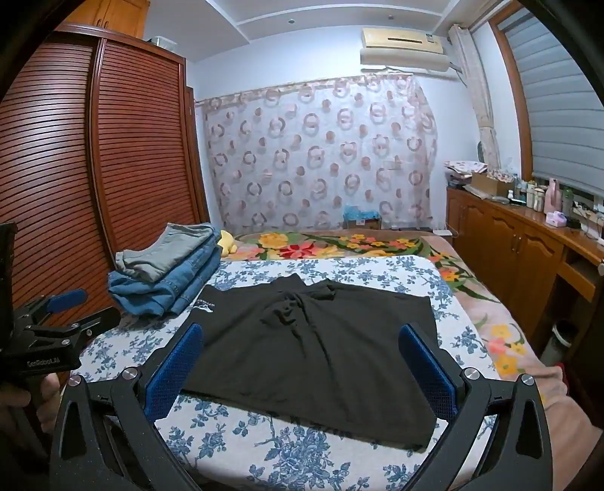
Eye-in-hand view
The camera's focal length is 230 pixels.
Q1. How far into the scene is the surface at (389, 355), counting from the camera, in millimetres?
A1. Approximately 262 millimetres

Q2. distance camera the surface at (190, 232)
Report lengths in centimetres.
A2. Approximately 53.1 centimetres

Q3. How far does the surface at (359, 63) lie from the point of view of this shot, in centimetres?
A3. Approximately 158.3 centimetres

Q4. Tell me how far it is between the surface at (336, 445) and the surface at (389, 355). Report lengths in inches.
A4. Approximately 5.3 inches

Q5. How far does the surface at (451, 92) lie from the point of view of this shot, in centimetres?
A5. Approximately 147.7 centimetres

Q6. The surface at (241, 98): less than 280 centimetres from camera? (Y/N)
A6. Y

